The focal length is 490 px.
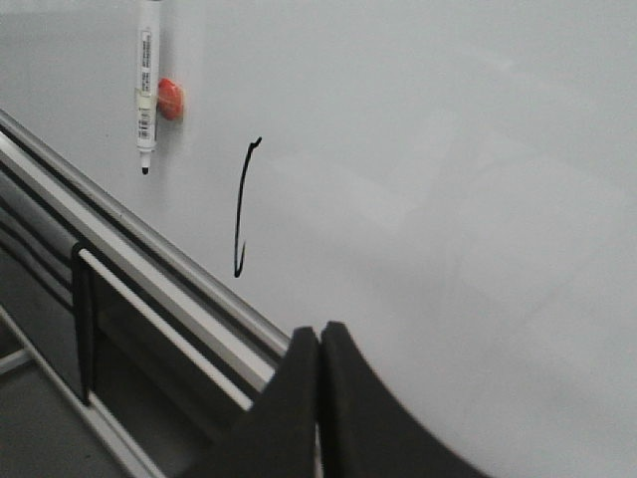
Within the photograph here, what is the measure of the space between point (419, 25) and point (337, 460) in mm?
206

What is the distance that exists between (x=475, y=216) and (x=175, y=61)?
9.13 inches

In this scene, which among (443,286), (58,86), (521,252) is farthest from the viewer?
(58,86)

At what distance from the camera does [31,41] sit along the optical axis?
0.464 metres

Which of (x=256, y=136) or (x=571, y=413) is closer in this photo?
(x=571, y=413)

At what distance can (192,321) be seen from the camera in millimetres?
425

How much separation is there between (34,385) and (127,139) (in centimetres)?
101.0

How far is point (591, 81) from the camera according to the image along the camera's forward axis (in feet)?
0.627

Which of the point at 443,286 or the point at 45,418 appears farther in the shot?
the point at 45,418

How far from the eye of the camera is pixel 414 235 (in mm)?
263

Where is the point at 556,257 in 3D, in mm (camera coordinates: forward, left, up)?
(220, -105, -13)

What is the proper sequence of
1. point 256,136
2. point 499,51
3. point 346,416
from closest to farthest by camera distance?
point 346,416
point 499,51
point 256,136

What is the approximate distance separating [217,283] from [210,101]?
0.486 ft

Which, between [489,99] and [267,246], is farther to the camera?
[267,246]

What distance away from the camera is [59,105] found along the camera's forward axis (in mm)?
468

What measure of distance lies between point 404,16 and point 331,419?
0.658 feet

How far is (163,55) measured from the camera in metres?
0.346

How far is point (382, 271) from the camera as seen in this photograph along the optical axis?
284 millimetres

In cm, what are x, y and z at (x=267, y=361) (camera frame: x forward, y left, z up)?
(39.9, 4.5, -10.9)

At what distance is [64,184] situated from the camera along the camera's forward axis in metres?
0.550

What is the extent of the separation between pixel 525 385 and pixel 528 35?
0.168 m

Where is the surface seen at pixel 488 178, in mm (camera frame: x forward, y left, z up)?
(228, -77, 23)

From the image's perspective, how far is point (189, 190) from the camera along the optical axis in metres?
0.378
